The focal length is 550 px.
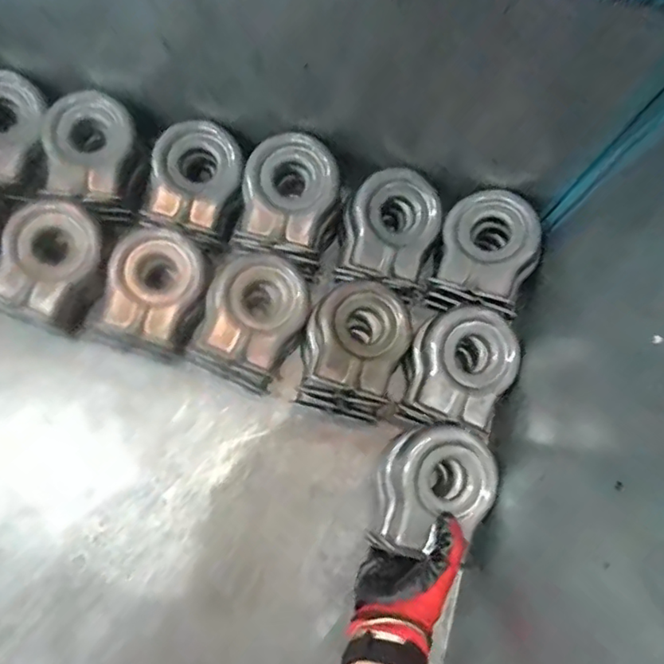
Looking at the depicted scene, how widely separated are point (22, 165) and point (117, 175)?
99 mm

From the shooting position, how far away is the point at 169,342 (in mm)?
571

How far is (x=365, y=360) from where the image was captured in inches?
21.77

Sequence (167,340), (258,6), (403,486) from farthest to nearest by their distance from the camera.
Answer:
(167,340) > (403,486) > (258,6)

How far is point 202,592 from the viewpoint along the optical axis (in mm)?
581

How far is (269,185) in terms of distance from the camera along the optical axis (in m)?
0.571

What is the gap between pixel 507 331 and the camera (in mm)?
554

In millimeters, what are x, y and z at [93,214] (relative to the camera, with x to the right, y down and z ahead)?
(-259, -127, 598)

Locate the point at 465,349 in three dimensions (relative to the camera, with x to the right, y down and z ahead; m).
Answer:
(0.146, 0.019, 0.601)

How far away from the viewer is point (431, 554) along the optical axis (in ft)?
1.612

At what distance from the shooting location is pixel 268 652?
56.7cm

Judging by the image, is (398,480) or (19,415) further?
(19,415)

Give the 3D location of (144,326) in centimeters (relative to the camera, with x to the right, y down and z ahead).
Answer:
(-19.1, -0.5, 56.1)

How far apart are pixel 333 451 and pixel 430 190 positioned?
0.984 feet

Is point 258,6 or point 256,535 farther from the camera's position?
point 256,535

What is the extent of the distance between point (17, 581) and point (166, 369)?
26.1 centimetres

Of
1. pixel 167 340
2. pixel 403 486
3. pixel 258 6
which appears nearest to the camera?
pixel 258 6

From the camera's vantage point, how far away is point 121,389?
2.054ft

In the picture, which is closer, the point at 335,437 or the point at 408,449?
the point at 408,449

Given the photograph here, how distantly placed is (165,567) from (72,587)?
0.309 ft

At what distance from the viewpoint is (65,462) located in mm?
602

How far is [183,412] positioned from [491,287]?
356mm

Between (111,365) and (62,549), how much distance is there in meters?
0.200
